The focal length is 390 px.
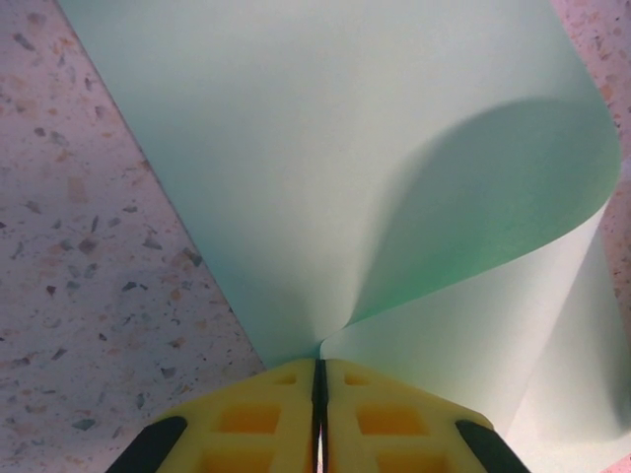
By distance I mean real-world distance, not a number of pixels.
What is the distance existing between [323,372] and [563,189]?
0.254 feet

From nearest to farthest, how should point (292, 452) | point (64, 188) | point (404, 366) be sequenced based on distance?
point (292, 452), point (64, 188), point (404, 366)

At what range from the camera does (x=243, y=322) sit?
3.47 inches

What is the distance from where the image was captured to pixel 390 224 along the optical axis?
0.091 meters

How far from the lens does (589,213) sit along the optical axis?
102 mm

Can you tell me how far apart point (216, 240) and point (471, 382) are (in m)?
0.078

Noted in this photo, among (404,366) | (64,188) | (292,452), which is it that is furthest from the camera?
(404,366)

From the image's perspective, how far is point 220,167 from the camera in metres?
0.081

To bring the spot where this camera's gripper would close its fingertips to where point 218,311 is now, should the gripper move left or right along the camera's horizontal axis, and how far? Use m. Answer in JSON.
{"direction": "left", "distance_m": 0.023}

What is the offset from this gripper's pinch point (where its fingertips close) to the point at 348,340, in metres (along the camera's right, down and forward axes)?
(0.007, -0.009, 0.001)

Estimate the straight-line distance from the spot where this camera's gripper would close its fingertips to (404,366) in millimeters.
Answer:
23

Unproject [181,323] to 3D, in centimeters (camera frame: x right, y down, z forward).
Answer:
(-3.0, 2.0, 8.5)

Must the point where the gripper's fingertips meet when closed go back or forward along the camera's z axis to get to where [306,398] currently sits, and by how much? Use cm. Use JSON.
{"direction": "back", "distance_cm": 2.5}

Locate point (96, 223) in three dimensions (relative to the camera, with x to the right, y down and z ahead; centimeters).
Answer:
(-4.5, -0.3, 7.8)

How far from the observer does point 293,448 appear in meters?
0.054

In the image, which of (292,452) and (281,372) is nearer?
(292,452)

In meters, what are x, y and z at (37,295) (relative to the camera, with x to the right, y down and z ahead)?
(-0.057, 0.012, 0.078)

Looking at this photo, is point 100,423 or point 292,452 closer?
point 292,452

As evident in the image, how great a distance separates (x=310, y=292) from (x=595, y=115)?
0.281 feet

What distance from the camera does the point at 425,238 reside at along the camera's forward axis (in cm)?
9.4

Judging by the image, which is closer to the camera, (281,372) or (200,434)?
(200,434)

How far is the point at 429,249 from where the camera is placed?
9.4 centimetres

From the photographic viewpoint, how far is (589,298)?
4.23 inches

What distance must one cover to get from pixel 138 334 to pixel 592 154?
12.0 cm

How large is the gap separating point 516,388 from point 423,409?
0.060m

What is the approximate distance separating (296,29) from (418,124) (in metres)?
0.034

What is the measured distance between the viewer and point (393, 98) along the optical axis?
85 mm
